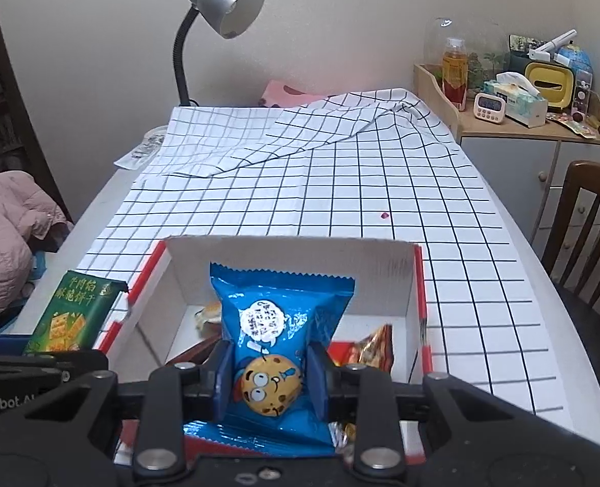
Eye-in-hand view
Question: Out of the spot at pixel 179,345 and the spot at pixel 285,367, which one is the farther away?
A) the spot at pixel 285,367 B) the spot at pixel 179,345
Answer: B

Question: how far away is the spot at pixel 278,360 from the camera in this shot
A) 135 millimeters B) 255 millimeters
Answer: A

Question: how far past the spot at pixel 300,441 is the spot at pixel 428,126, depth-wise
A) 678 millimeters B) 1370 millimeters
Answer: A

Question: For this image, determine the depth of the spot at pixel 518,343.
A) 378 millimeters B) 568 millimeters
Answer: A

